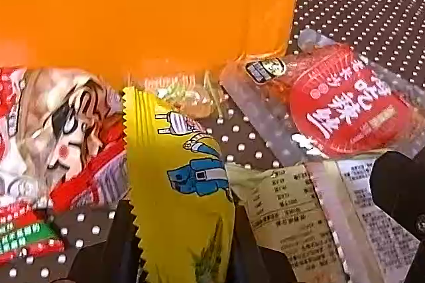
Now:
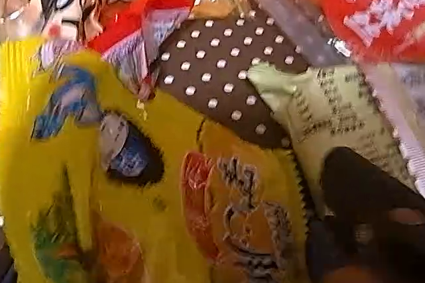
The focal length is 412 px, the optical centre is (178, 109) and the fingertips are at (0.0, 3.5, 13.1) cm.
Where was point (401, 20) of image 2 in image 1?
[360, 112]
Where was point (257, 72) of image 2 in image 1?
[228, 169]
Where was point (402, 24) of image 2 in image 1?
[360, 115]
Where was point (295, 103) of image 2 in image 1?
[252, 198]
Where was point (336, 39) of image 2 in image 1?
[299, 134]
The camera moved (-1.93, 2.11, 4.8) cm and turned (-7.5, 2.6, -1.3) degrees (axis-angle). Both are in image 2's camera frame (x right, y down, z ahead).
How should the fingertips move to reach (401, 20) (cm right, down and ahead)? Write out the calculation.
In image 1: (360, 112)
Lens distortion: too large to triangulate
Depth by eye ≈ 19.2 cm
Right of the camera ≈ 11.8 cm
Down from the camera ≈ -4.7 cm
From the fingertips = (right, down, depth) − fingertips = (11.8, -4.7, 19.2) − (0.0, 3.5, 13.1) = (11.8, -8.2, 6.1) cm
Would closing now pinch that exact spot? no
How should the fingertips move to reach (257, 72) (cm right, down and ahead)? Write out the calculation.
In image 1: (228, 169)
Lens distortion: small
Corrected for the turn = (228, 169) rotated by (7.5, -2.6, 1.3) degrees = (208, 115)
Parallax in x = 208 − 257 = -49 px
Pixels from centre = 208 − 178 = 30 px
Depth = (focal length × move right − pixels from centre × move ahead) / parallax = (412 × (-1.93) − 30 × 4.8) / (-49) = (-795.16 − 144) / (-49) = -939.16 / (-49) = 19.2 cm
Right of the camera = (x − centre x) × depth / focal length = (257 − 178) × 19.2 / 412 = 3.7 cm
Down from the camera = (y − centre y) × depth / focal length = (72 − 109) × 19.2 / 412 = -1.7 cm
From the fingertips = (right, down, depth) − fingertips = (3.7, -1.7, 19.2) − (0.0, 3.5, 13.1) = (3.7, -5.2, 6.1) cm
Would closing now pinch that exact spot? no
